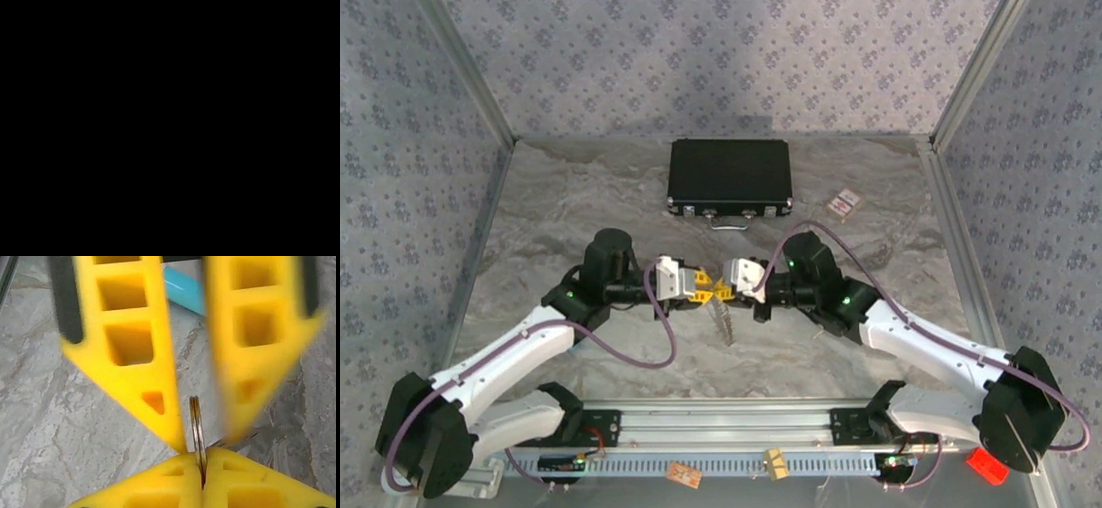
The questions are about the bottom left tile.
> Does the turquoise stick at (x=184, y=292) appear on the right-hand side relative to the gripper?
no
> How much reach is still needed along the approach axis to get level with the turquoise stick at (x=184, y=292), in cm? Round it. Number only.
31
